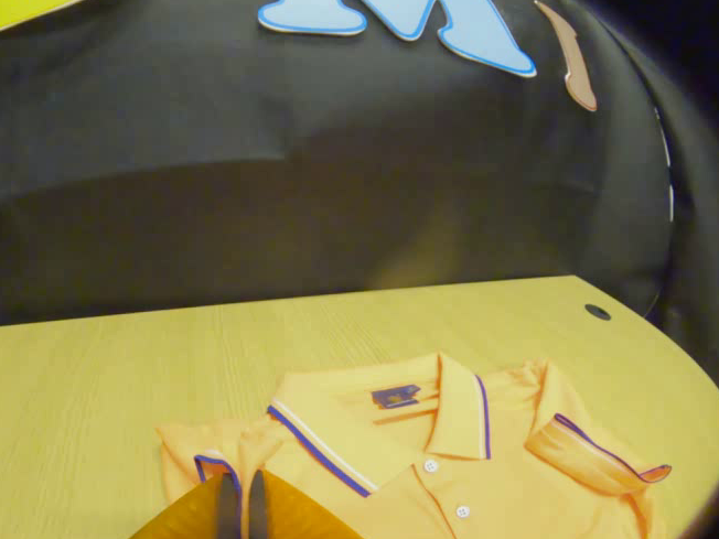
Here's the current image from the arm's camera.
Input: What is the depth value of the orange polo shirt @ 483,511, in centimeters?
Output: About 16.1 centimeters
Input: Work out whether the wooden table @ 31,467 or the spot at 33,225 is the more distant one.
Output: The spot at 33,225
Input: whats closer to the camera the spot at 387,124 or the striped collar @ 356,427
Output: The striped collar @ 356,427
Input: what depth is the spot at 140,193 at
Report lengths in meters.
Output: About 0.308 meters
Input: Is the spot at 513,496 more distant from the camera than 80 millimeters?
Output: Yes
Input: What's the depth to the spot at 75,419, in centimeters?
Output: About 17.7 centimeters
